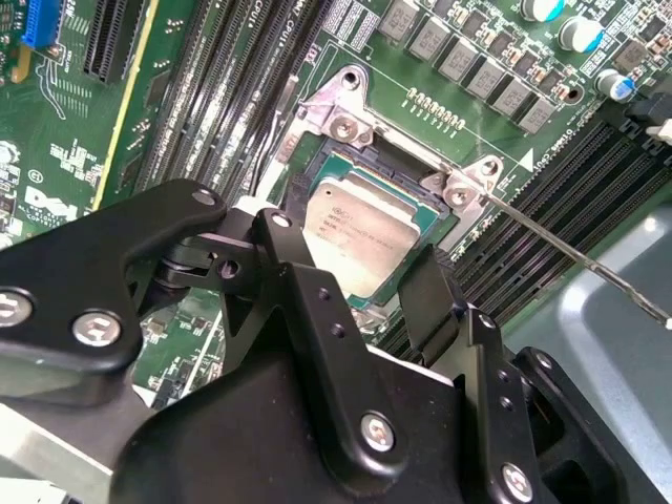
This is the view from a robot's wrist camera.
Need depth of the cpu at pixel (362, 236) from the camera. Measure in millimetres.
About 151 millimetres.
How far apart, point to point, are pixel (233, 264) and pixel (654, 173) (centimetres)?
About 14.2 centimetres.
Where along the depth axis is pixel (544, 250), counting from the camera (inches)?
About 6.3 inches.
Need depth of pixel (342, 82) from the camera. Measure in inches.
About 5.1 inches.
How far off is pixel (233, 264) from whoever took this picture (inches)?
About 4.4 inches.
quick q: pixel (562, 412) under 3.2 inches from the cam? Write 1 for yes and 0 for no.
0
